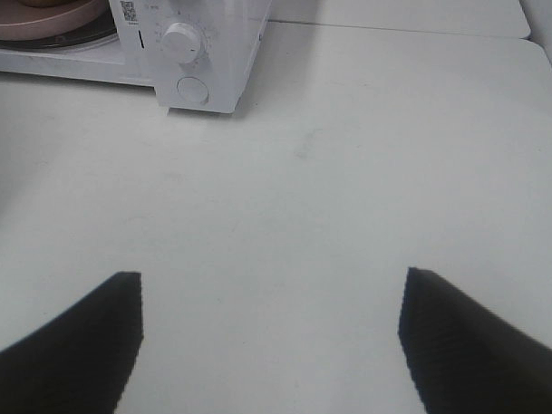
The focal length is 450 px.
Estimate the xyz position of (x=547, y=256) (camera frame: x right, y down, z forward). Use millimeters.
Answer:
(248, 45, 423)

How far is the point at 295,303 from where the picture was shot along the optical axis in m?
0.391

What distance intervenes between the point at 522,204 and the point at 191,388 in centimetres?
36.0

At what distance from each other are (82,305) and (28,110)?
54.4cm

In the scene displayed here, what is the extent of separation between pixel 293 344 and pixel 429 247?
0.160 metres

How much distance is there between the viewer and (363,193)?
0.471 metres

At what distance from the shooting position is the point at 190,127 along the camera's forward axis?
0.536m

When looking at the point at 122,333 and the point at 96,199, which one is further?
the point at 96,199

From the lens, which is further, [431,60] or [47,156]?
[431,60]

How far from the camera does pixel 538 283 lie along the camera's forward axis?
1.329ft

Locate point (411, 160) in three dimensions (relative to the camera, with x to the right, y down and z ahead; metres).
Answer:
(0.151, -0.051, 0.502)

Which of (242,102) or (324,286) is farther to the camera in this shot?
(242,102)

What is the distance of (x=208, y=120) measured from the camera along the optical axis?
1.787 ft

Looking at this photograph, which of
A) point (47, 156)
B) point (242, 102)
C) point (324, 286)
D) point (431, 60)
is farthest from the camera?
point (431, 60)

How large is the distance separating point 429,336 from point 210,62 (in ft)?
1.397

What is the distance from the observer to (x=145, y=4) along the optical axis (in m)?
0.435

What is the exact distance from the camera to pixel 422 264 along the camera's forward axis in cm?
41.7

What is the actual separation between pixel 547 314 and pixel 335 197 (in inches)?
8.19

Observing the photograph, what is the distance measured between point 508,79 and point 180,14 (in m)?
0.432

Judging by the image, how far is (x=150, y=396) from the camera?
1.129 feet

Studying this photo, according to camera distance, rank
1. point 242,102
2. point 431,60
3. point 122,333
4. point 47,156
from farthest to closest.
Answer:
point 431,60, point 242,102, point 47,156, point 122,333

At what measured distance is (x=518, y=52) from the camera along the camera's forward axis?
2.095 ft

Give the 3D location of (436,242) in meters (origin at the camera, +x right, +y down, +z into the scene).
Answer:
(0.151, 0.033, 0.432)
